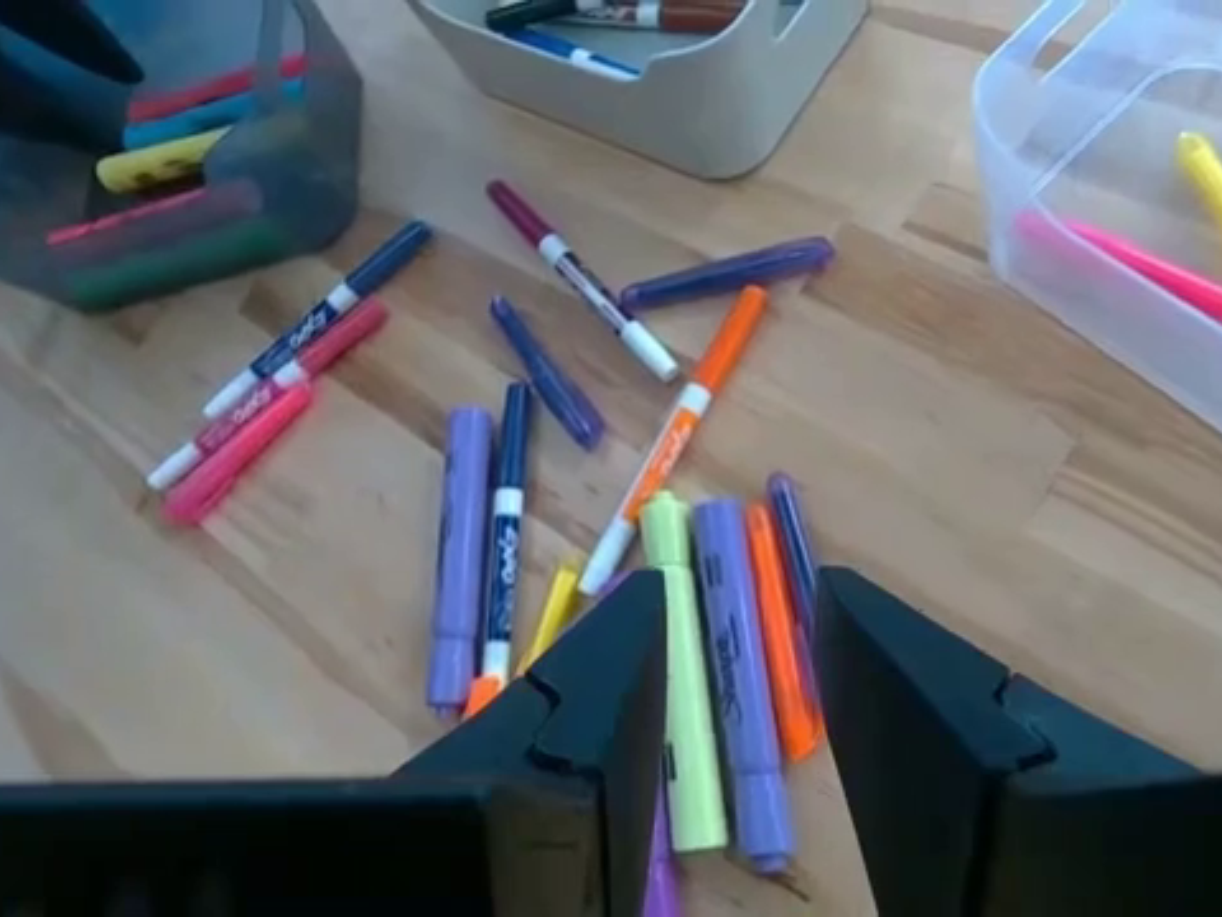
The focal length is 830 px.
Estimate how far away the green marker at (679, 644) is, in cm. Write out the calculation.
Real span ≈ 11.9 cm
Edge pixels: (665, 492), (700, 849)
Apparent span = √((700 − 665)² + (849 − 492)²) = 359 px
Distance from the camera = focal length × real span / apparent span = 830 × 11.9 / 359 = 27.5 cm
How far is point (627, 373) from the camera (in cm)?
34.1
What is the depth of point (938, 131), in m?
0.34
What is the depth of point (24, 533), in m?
0.40
